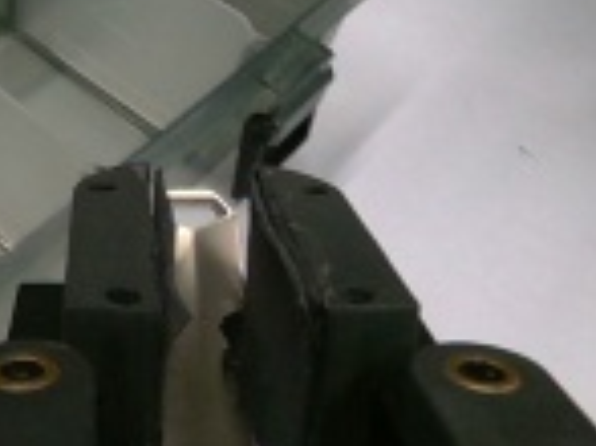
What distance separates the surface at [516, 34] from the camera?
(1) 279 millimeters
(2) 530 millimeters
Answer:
(1)
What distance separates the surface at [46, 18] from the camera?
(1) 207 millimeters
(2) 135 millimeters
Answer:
(1)
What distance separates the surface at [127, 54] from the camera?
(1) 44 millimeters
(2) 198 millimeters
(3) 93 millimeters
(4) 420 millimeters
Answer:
(2)
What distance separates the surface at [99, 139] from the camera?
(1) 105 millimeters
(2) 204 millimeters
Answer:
(2)
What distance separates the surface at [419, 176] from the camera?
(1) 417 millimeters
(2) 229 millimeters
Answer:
(2)
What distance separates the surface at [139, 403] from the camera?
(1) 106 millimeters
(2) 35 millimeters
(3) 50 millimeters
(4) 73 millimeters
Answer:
(4)
